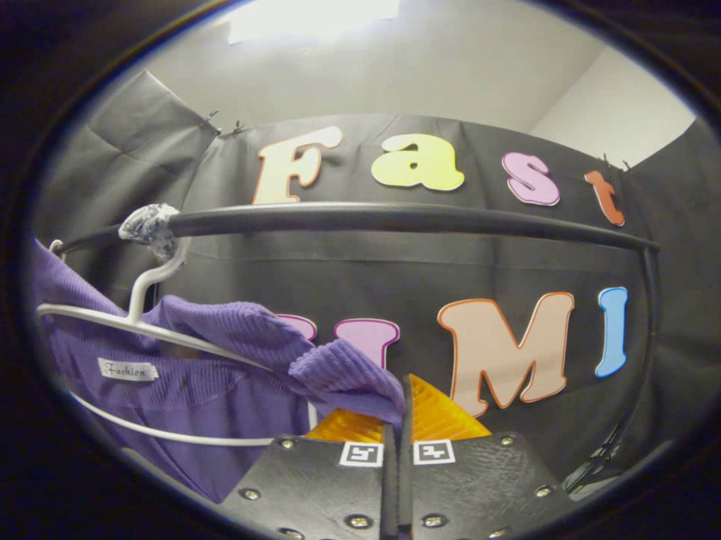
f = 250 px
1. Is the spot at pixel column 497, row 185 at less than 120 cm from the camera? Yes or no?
yes
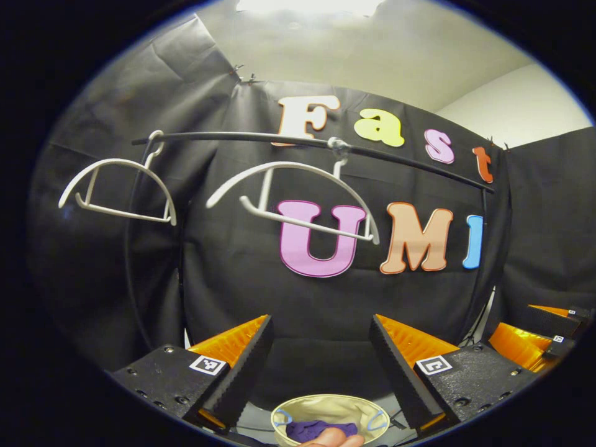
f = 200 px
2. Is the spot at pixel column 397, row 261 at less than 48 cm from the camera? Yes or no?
no
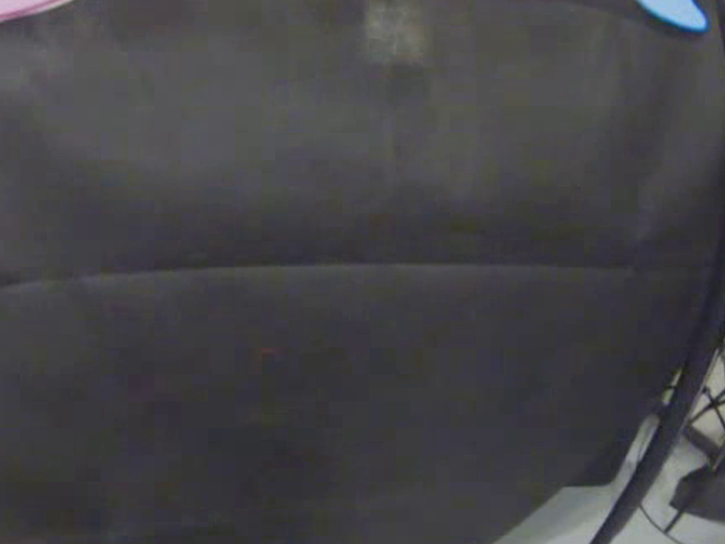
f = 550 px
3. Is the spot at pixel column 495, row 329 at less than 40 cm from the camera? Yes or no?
no
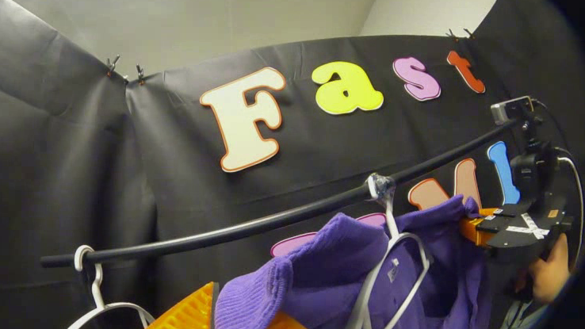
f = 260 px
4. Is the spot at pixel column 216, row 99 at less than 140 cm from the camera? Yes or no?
yes
